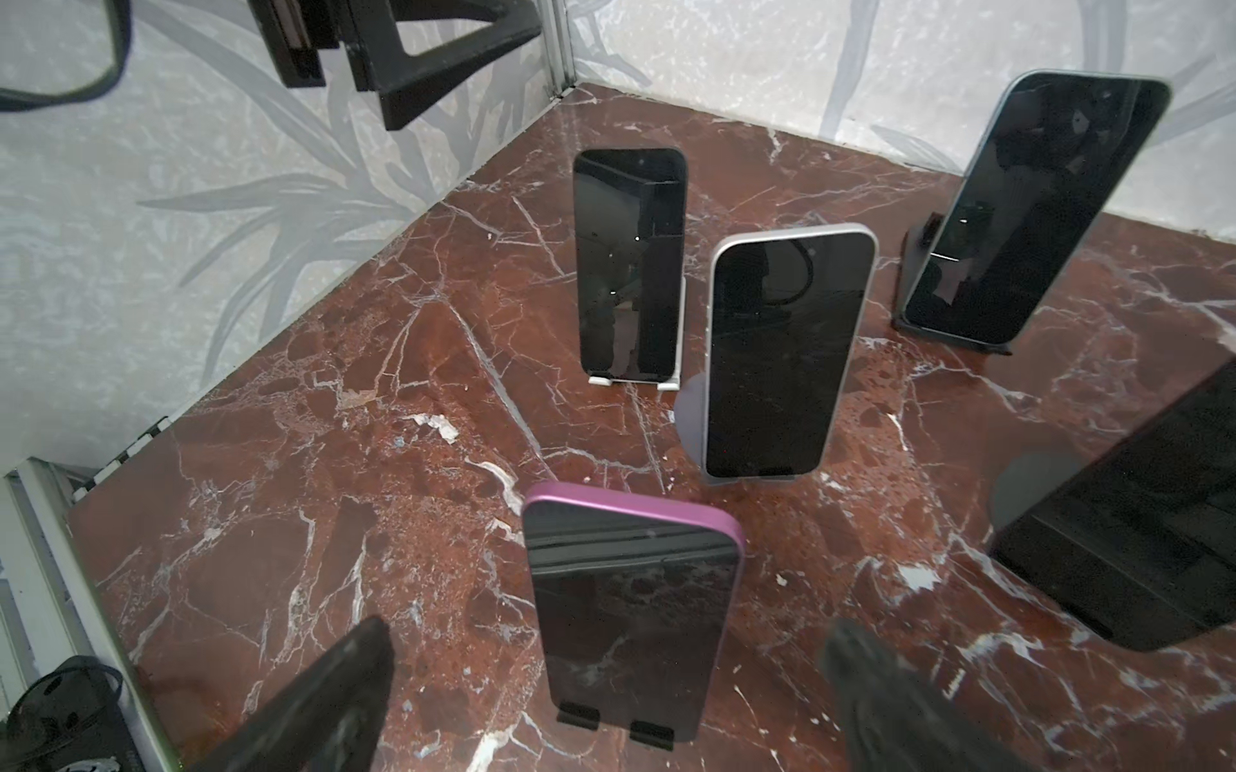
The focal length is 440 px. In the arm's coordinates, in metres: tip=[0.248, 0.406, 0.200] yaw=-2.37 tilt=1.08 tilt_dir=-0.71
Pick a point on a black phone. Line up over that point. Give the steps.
Black phone: pixel (1070, 127)
Going straight down, the gripper lands at: (635, 669)
Gap right in the picture: about 0.258 m
Gap up in the picture: about 0.237 m
Picture right, in the arm's axes = (cos(yaw), sin(yaw)) = (cos(-2.37), sin(-2.37)) = (-0.717, -0.697)
Picture up, in the arm's axes = (-sin(yaw), cos(yaw)) = (0.697, -0.717)
Move = gap right * picture right + gap up * picture up = 0.258 * (-0.717, -0.697) + 0.237 * (0.697, -0.717) = (-0.020, -0.350) m
Goal = tip + move = (0.248, 0.406) + (-0.020, -0.350) = (0.228, 0.056) m
Distance to move = sqrt((-0.020)^2 + (-0.350)^2) = 0.351 m
Lined up before the move (within 0.02 m)? 0.351 >= 0.02, so no
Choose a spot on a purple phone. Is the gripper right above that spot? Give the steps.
Purple phone: pixel (633, 561)
Going straight down, the gripper lands at: (635, 669)
Gap right in the picture: about 0.005 m
Gap up in the picture: about 0.026 m
Picture right, in the arm's axes = (cos(yaw), sin(yaw)) = (cos(-2.37), sin(-2.37)) = (-0.717, -0.697)
Picture up, in the arm's axes = (-sin(yaw), cos(yaw)) = (0.697, -0.717)
Move = gap right * picture right + gap up * picture up = 0.005 * (-0.717, -0.697) + 0.026 * (0.697, -0.717) = (0.015, -0.022) m
Goal = tip + move = (0.248, 0.406) + (0.015, -0.022) = (0.263, 0.384) m
Distance to move = sqrt(0.015^2 + (-0.022)^2) = 0.027 m
Lined up (within 0.02 m)? 0.027 >= 0.02, so no
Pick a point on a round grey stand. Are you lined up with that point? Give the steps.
Round grey stand: pixel (1036, 473)
Going straight down, the gripper lands at: (635, 669)
Gap right in the picture: about 0.255 m
Gap up in the picture: about 0.103 m
Picture right, in the arm's axes = (cos(yaw), sin(yaw)) = (cos(-2.37), sin(-2.37)) = (-0.717, -0.697)
Picture up, in the arm's axes = (-sin(yaw), cos(yaw)) = (0.697, -0.717)
Move = gap right * picture right + gap up * picture up = 0.255 * (-0.717, -0.697) + 0.103 * (0.697, -0.717) = (-0.111, -0.252) m
Goal = tip + move = (0.248, 0.406) + (-0.111, -0.252) = (0.137, 0.154) m
Distance to move = sqrt((-0.111)^2 + (-0.252)^2) = 0.275 m
Lined up (within 0.02 m)? 0.275 >= 0.02, so no
